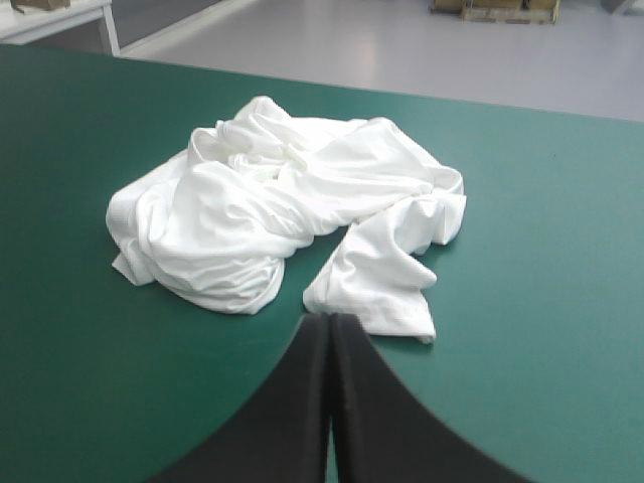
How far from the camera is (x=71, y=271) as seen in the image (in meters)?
0.413

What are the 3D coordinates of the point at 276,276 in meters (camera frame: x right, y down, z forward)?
(-0.036, 0.046, 0.396)

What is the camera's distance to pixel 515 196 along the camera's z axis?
0.518 metres

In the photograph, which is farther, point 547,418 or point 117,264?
point 117,264

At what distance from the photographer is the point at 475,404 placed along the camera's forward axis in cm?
31.7

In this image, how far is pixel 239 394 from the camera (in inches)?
12.56

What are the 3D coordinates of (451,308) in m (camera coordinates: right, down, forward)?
(0.101, 0.070, 0.384)

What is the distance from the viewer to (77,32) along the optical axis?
2.340 m

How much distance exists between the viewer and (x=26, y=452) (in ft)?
0.937

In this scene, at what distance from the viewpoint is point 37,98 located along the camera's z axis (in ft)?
2.344

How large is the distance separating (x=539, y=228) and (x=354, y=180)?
0.592 ft

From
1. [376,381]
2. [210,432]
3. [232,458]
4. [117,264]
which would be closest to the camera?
[232,458]

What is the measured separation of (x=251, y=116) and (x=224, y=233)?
16.4 cm

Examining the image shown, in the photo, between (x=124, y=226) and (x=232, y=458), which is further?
(x=124, y=226)

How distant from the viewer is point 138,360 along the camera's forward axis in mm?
340

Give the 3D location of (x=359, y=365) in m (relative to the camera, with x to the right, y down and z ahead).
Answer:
(0.007, 0.027, 0.092)

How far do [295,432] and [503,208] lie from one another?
1.541 ft

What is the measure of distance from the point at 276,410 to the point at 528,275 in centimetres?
38.6

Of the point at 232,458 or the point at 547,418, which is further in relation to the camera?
the point at 547,418

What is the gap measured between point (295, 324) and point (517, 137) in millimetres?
423

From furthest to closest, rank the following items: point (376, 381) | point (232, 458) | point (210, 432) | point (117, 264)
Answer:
point (117, 264), point (210, 432), point (376, 381), point (232, 458)

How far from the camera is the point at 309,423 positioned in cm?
7.4
